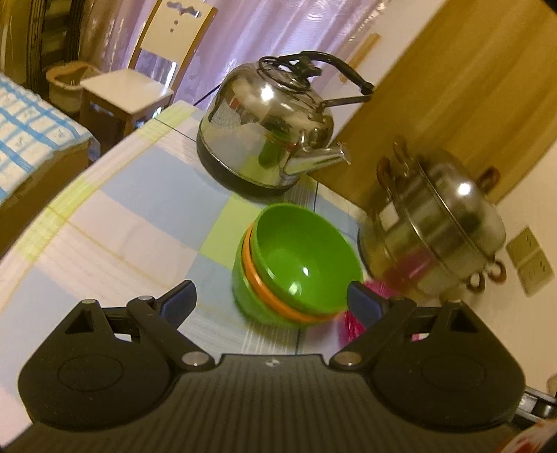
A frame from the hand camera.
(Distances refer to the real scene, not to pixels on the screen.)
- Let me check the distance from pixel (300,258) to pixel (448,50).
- 535 millimeters
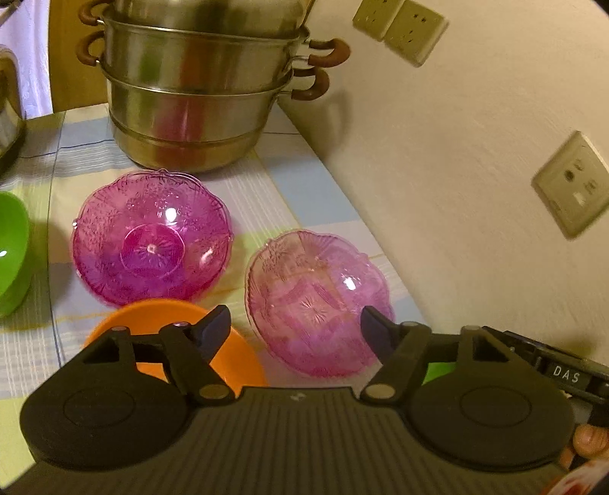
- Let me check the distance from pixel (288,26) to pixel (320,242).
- 276 millimeters
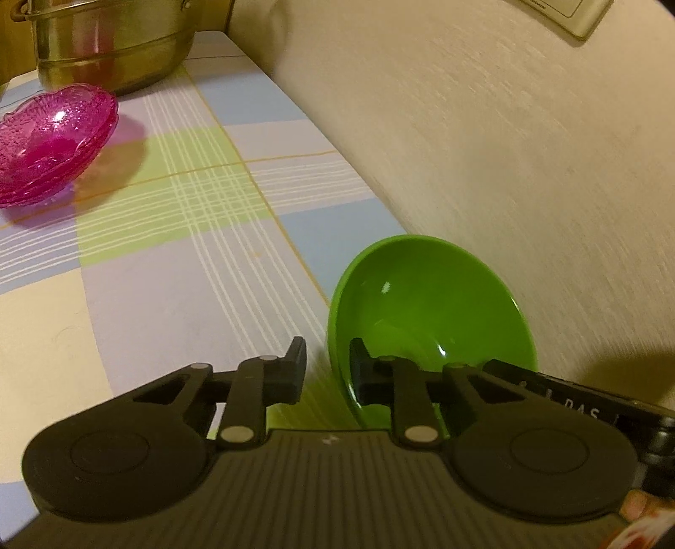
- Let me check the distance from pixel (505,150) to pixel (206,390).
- 255 millimeters
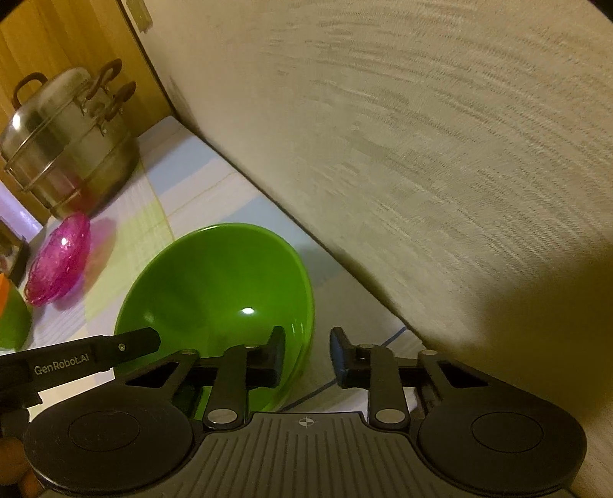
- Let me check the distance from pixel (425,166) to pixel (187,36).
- 282 millimeters
